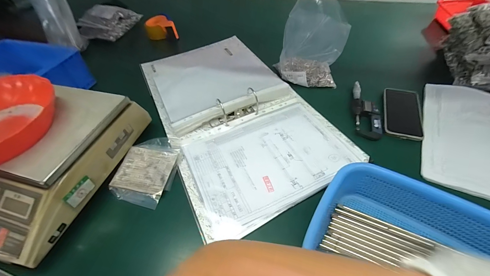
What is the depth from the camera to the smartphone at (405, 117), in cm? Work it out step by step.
Opposite edges: (403, 90), (403, 138)
Real span parallel to the image plane ≈ 11.2 cm
Span in the image = 138 − 90 = 48 px
Focal length ≈ 220 px
Distance from the camera = focal length × real span / span in the image = 220 × 11.2 / 48 = 51.3 cm
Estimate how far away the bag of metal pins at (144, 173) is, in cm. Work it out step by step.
Opposite edges: (167, 138), (129, 202)
Real span parallel to the image plane ≈ 15.4 cm
Span in the image = √((167 − 129)² + (202 − 138)²) = 74 px
Distance from the camera = focal length × real span / span in the image = 220 × 15.4 / 74 = 45.8 cm
